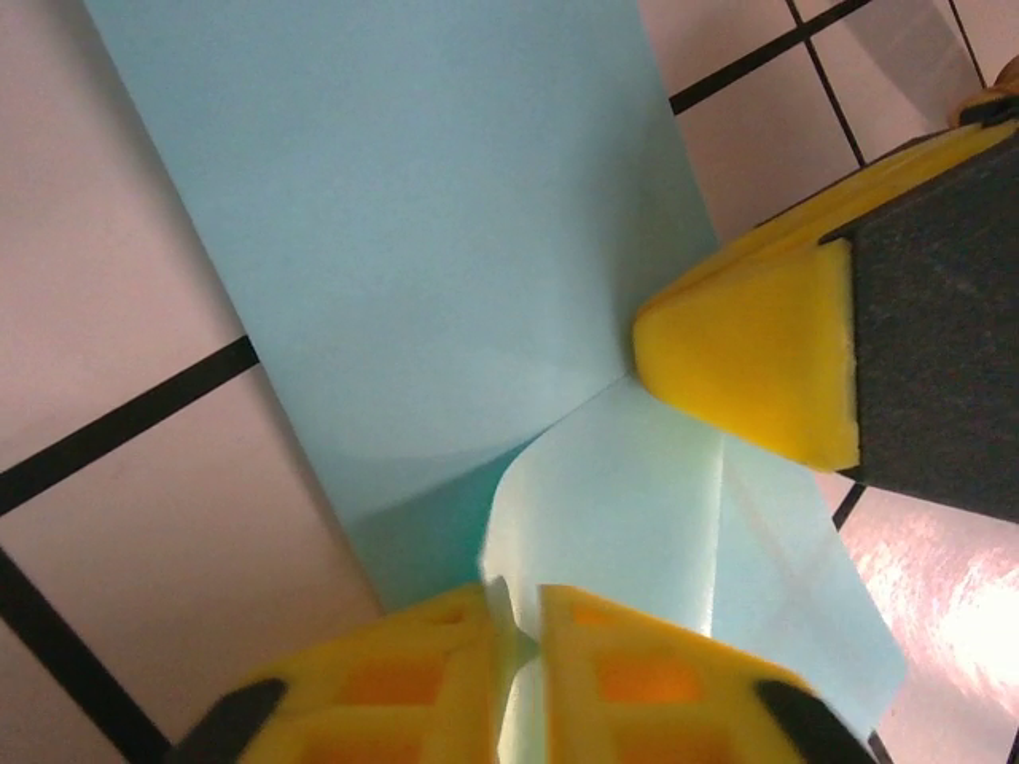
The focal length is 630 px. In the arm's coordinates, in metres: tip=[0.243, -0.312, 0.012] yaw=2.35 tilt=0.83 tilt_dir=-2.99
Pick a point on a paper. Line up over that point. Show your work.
Paper: at (440, 194)
Where the gripper would land: (499, 610)
Gap right in the image ≈ -0.012 m
Gap up in the image ≈ 0.065 m
Image right, in the arm's axes = (cos(yaw), sin(yaw)) = (cos(2.35), sin(2.35)) = (-0.703, 0.711)
Image up, in the arm's axes = (-sin(yaw), cos(yaw)) = (-0.711, -0.703)
Move = gap right · image right + gap up · image up = -0.012 · (-0.703, 0.711) + 0.065 · (-0.711, -0.703) = (-0.038, -0.054) m
Target = tip + move = (0.243, -0.312) + (-0.038, -0.054) = (0.205, -0.366) m
Distance to move = √((-0.038)² + (-0.054)²) = 0.066 m
Lined up to begin with (within 0.02 m)? 0.066 ≥ 0.02, so no
